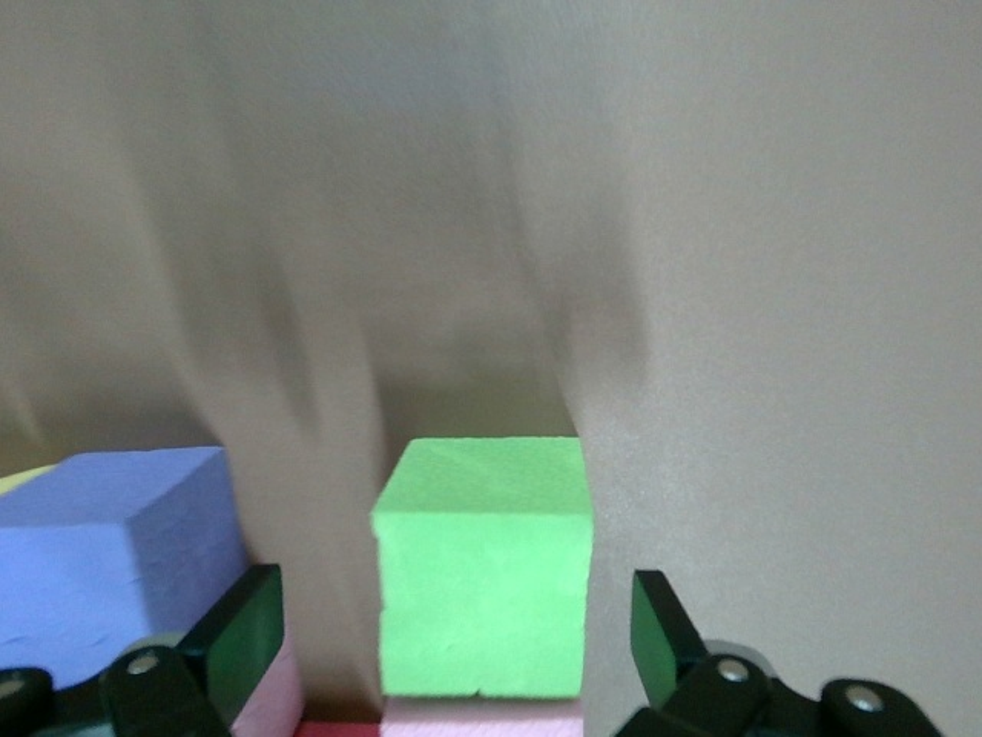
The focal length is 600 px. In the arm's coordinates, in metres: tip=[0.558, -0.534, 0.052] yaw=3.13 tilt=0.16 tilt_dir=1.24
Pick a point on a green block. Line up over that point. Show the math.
Green block: pixel (482, 521)
Where the gripper would land: (458, 599)
Offset right in the image ≈ 0.008 m
Offset up in the image ≈ 0.027 m
Image right, in the arm's axes = (cos(yaw), sin(yaw)) = (cos(3.13), sin(3.13)) = (-1.000, 0.012)
Image up, in the arm's axes = (-sin(yaw), cos(yaw)) = (-0.012, -1.000)
Move = offset right * image right + offset up * image up = 0.008 * (-1.000, 0.012) + 0.027 * (-0.012, -1.000) = (-0.008, -0.027) m
Target = tip + move = (0.558, -0.534) + (-0.008, -0.027) = (0.550, -0.561) m
Distance to move = sqrt((-0.008)^2 + (-0.027)^2) = 0.028 m
Lined up to begin with (within 0.02 m)? 0.028 >= 0.02, so no
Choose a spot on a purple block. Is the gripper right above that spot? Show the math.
Purple block: pixel (120, 544)
Where the gripper would land: (458, 599)
Offset right in the image ≈ -0.098 m
Offset up in the image ≈ 0.013 m
Image right, in the arm's axes = (cos(yaw), sin(yaw)) = (cos(3.13), sin(3.13)) = (-1.000, 0.012)
Image up, in the arm's axes = (-sin(yaw), cos(yaw)) = (-0.012, -1.000)
Move = offset right * image right + offset up * image up = -0.098 * (-1.000, 0.012) + 0.013 * (-0.012, -1.000) = (0.098, -0.014) m
Target = tip + move = (0.558, -0.534) + (0.098, -0.014) = (0.656, -0.548) m
Distance to move = sqrt(0.098^2 + (-0.014)^2) = 0.099 m
Lined up (within 0.02 m)? 0.099 >= 0.02, so no
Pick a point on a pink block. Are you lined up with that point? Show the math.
Pink block: pixel (270, 713)
Where the gripper would land: (458, 599)
Offset right in the image ≈ -0.077 m
Offset up in the image ≈ -0.075 m
Image right, in the arm's axes = (cos(yaw), sin(yaw)) = (cos(3.13), sin(3.13)) = (-1.000, 0.012)
Image up, in the arm's axes = (-sin(yaw), cos(yaw)) = (-0.012, -1.000)
Move = offset right * image right + offset up * image up = -0.077 * (-1.000, 0.012) + (-0.075) * (-0.012, -1.000) = (0.078, 0.074) m
Target = tip + move = (0.558, -0.534) + (0.078, 0.074) = (0.636, -0.460) m
Distance to move = sqrt(0.078^2 + 0.074^2) = 0.108 m
Lined up (within 0.02 m)? 0.108 >= 0.02, so no
